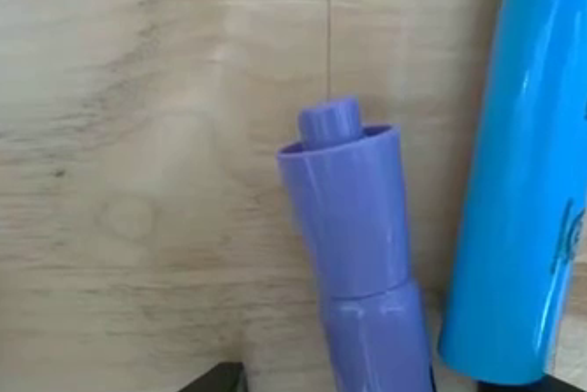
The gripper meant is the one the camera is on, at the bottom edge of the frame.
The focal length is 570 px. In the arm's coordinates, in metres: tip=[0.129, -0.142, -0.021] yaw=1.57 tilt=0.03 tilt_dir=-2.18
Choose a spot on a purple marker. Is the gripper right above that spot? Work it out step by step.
Purple marker: at (368, 334)
Where the gripper would land: (359, 375)
Gap right in the picture ≈ -0.001 m
Gap up in the picture ≈ 0.020 m
Picture right, in the arm's axes = (cos(yaw), sin(yaw)) = (cos(1.57), sin(1.57)) = (0.001, 1.000)
Picture up, in the arm's axes = (-sin(yaw), cos(yaw)) = (-1.000, 0.001)
Move = gap right × picture right + gap up × picture up = -0.001 × (0.001, 1.000) + 0.020 × (-1.000, 0.001) = (-0.020, -0.001) m
Target = tip + move = (0.129, -0.142) + (-0.020, -0.001) = (0.109, -0.143) m
Distance to move = √((-0.020)² + (-0.001)²) = 0.02002 m
Lined up (within 0.02 m)? 0.02002 ≥ 0.02, so no
